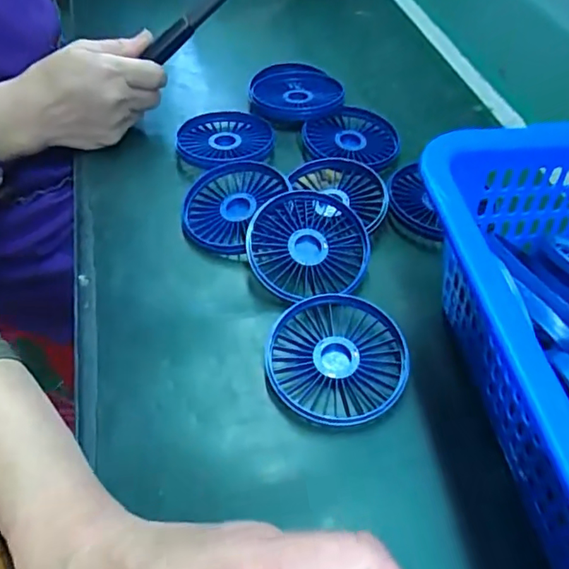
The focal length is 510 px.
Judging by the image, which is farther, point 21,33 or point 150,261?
point 21,33

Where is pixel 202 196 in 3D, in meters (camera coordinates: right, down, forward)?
(-0.068, -0.073, 0.423)

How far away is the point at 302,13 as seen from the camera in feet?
2.466

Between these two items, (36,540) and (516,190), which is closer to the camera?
(36,540)

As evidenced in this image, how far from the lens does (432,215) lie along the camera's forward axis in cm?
41.5

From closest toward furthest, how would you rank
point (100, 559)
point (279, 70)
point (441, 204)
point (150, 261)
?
point (100, 559) → point (441, 204) → point (150, 261) → point (279, 70)

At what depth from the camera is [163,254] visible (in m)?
0.386

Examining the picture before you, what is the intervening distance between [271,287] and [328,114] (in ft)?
0.732

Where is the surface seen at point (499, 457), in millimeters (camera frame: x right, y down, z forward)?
(143, 115, 336)

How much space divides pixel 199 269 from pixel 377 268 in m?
0.141

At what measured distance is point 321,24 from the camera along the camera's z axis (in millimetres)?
758

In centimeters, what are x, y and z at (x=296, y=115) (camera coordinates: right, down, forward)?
(1.1, -15.9, 48.2)

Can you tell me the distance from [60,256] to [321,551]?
1.632ft

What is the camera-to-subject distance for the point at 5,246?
551mm

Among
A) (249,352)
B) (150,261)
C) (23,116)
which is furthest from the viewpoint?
(23,116)

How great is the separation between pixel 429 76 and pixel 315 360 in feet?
1.340

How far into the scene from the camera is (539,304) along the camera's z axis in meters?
0.270

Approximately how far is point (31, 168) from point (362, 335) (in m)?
0.439

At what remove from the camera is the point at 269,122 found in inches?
19.08

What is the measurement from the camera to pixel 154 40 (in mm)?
451

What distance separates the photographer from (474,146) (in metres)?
0.307

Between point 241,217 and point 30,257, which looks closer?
point 241,217

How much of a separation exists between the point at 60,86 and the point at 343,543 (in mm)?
405
